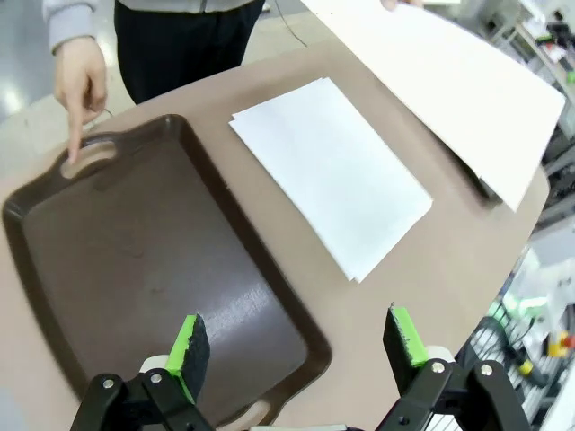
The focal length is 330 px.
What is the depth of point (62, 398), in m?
0.276
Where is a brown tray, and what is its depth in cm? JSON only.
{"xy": [130, 246], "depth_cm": 36.3}
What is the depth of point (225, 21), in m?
0.584
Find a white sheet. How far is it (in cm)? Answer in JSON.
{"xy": [358, 197], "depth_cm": 48.5}
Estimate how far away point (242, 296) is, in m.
0.383
